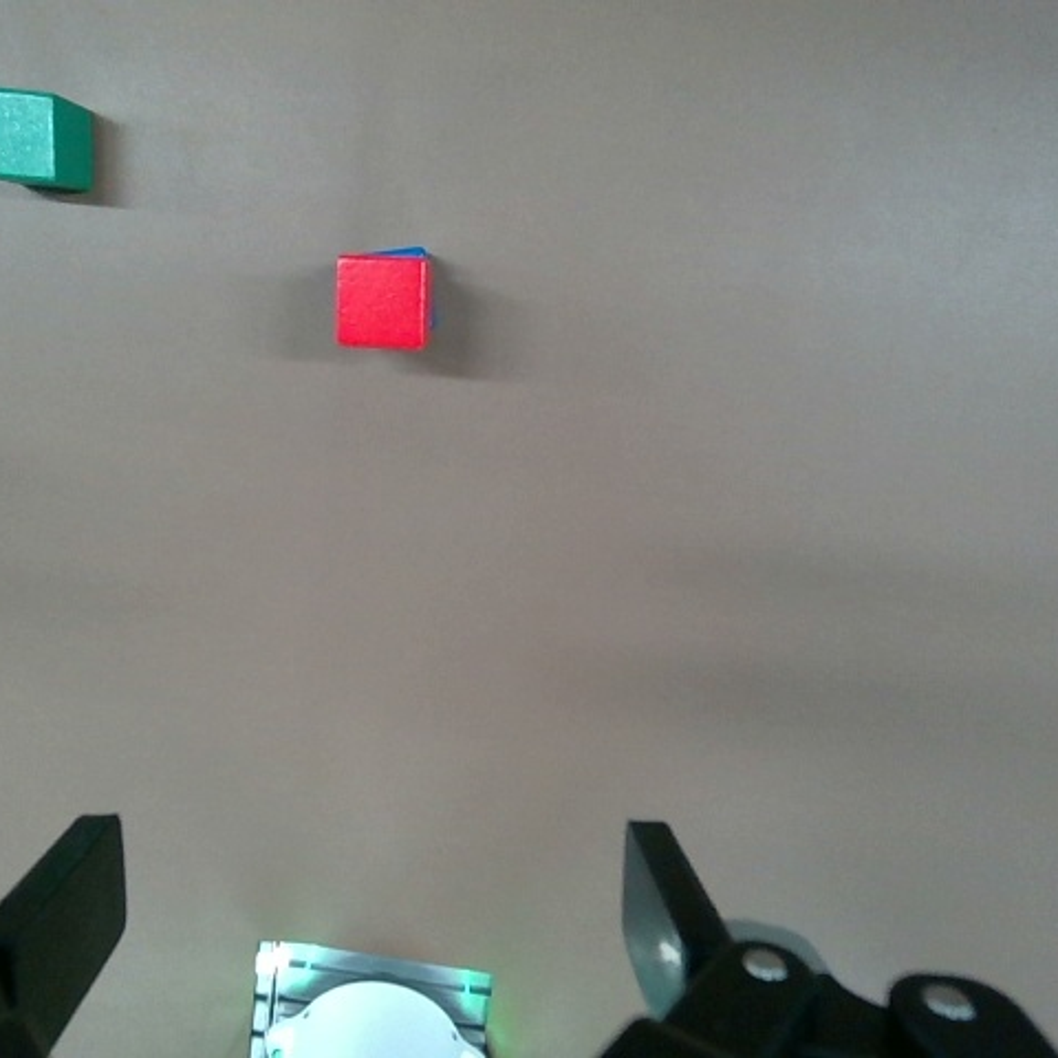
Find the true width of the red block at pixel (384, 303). 0.053 metres
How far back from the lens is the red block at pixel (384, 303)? 0.474 metres
